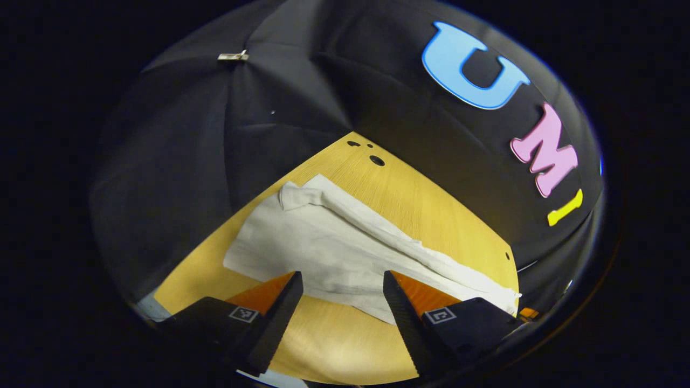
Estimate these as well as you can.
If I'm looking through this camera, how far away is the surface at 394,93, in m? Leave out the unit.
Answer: 0.429
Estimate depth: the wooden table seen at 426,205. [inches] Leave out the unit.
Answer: 18.1
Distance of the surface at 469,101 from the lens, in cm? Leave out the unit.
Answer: 31.4
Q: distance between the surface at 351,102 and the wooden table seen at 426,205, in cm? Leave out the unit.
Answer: 45.3
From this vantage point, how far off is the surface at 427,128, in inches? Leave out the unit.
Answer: 18.6
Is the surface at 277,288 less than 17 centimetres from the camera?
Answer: yes
